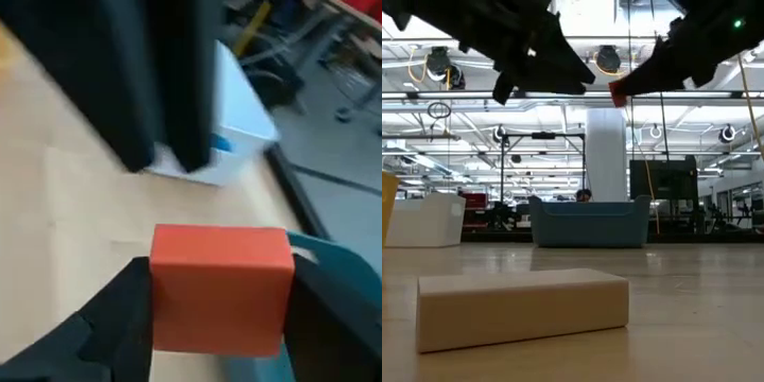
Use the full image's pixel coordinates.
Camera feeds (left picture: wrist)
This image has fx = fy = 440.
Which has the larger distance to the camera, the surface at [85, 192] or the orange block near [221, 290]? Comparing the surface at [85, 192] with the orange block near [221, 290], the object at greater depth is the surface at [85, 192].
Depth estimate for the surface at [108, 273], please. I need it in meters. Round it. Looking through the camera, the surface at [108, 273] is about 0.33 meters away.
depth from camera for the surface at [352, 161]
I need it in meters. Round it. The surface at [352, 161] is at a depth of 3.15 meters.
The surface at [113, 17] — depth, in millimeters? The surface at [113, 17] is at a depth of 104 millimeters.
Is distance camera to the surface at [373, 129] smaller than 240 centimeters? Nope
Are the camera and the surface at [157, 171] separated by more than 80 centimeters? Nope
